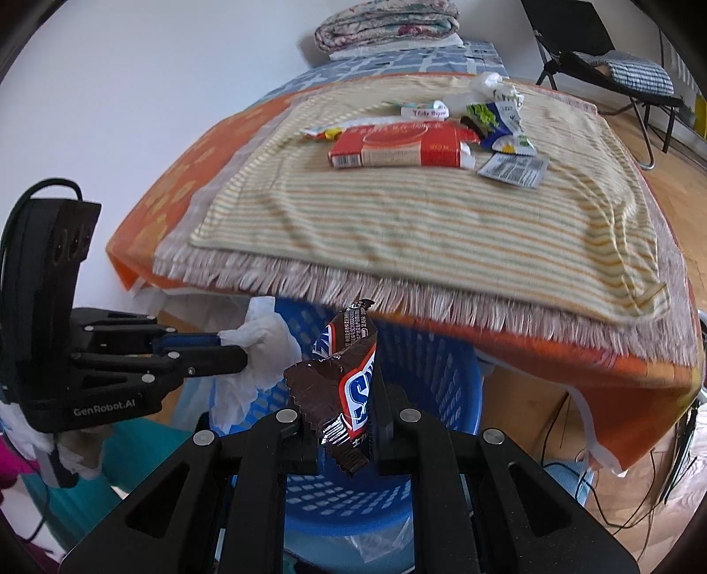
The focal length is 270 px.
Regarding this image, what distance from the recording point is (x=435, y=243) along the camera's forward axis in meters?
0.191

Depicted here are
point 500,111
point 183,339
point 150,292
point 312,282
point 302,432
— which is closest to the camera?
point 302,432

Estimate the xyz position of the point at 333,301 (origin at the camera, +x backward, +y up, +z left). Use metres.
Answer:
(-0.196, -0.006, 0.010)

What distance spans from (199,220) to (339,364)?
0.332 meters

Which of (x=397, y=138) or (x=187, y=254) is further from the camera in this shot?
(x=187, y=254)

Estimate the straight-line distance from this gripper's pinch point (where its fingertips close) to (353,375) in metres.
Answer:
0.036

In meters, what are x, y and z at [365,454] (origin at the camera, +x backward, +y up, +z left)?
(-0.084, -0.057, -0.006)

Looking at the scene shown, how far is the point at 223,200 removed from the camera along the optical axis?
1.015ft

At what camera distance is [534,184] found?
18.8 centimetres

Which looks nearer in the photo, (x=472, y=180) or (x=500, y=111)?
(x=472, y=180)

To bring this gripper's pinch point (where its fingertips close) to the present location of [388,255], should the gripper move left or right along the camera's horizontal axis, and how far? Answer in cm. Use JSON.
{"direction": "right", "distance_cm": 2.8}

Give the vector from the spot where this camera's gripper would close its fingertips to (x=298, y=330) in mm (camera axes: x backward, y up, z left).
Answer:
(-195, -9, 61)

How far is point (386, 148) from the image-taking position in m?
0.240

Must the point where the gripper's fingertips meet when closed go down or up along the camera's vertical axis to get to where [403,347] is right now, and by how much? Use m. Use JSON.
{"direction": "down", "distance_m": 0.034}

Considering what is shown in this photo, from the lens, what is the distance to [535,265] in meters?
0.159

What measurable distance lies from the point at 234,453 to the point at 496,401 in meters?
0.436

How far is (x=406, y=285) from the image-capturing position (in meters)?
0.185

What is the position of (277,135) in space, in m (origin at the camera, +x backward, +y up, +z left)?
(-0.390, 0.265, 0.118)

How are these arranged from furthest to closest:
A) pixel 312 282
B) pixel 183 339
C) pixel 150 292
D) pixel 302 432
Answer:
1. pixel 150 292
2. pixel 312 282
3. pixel 183 339
4. pixel 302 432

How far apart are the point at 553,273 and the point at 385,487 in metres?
0.334

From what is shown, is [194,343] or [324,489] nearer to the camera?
[194,343]

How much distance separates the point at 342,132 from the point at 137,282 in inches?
30.38

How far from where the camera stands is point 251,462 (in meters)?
0.058

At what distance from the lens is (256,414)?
280mm

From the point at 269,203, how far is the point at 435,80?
16.00 inches

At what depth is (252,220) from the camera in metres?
0.273

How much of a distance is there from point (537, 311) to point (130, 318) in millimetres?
281
